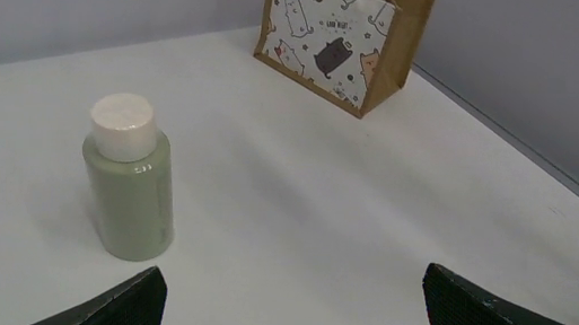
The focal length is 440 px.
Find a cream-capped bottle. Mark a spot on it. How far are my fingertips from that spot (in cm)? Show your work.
Where the fingertips would meet: at (292, 276), depth ≈ 14.9 cm
Cream-capped bottle: at (128, 155), depth ≈ 33.6 cm
Ahead = object depth − fingertip depth = 33.6 − 14.9 = 18.7 cm
Right of the fingertips ≈ -12.8 cm
Down from the fingertips ≈ -7.0 cm
Total distance = √(ahead² + right² + down²) = √(18.7² + (-12.8)² + (-7.0)²) = 23.7 cm
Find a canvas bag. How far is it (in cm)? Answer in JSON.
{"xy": [345, 42], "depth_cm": 60.4}
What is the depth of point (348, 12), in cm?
58.0
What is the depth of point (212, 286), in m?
0.425
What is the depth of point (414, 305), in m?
0.454
